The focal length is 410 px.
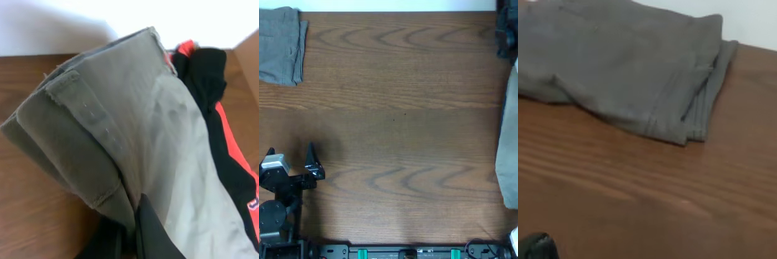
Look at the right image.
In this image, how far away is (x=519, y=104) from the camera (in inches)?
17.23

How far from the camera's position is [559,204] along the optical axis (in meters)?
0.331

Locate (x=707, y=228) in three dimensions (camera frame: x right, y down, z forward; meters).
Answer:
(0.046, 0.075, 0.309)

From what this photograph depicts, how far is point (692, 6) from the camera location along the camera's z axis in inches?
22.50

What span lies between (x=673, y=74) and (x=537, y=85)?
13.1 cm

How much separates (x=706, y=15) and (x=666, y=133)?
0.259 meters

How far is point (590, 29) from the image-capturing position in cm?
48.7

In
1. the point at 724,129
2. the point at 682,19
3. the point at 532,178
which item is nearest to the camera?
the point at 532,178

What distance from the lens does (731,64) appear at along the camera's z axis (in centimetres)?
53.0

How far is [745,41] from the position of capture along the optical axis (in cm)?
57.6

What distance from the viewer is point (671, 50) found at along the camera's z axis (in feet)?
1.535

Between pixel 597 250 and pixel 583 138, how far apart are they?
127mm

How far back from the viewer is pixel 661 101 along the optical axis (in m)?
0.401

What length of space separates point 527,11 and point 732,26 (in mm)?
262

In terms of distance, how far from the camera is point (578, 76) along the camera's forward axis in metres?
0.426

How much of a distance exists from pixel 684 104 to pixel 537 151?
136 millimetres

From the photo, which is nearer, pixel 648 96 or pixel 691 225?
pixel 691 225

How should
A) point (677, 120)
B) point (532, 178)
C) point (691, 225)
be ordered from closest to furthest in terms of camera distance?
point (691, 225)
point (532, 178)
point (677, 120)

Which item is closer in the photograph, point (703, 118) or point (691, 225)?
point (691, 225)

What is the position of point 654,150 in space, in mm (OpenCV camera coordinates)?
(9, 19, 384)

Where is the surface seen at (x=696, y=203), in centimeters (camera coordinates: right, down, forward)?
(4.0, 5.9, 33.0)

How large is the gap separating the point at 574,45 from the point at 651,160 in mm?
164

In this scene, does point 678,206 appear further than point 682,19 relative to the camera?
No
